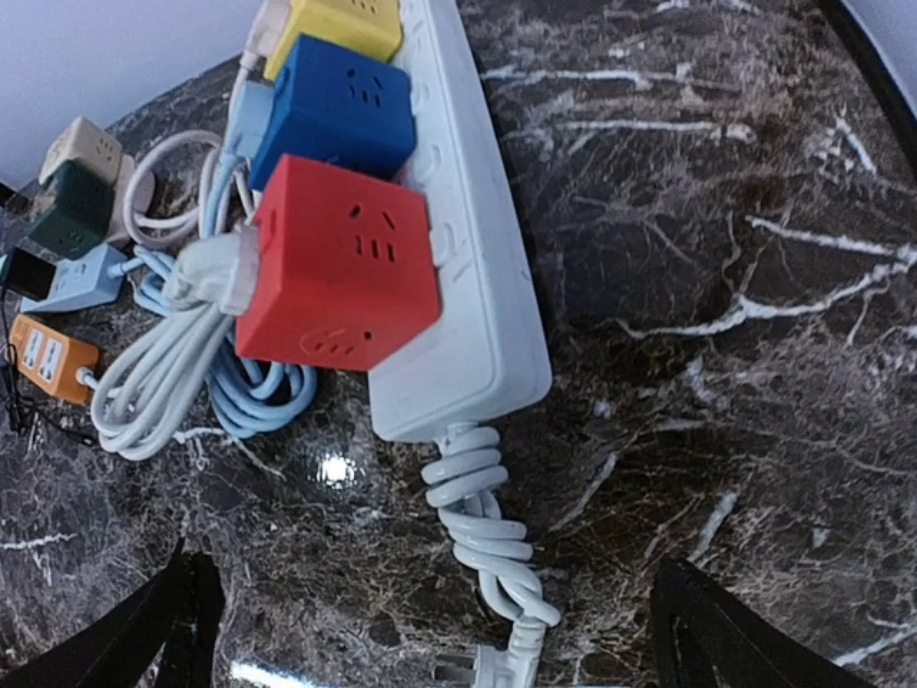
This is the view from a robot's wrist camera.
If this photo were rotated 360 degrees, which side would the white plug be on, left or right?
left
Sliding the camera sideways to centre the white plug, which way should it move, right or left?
left
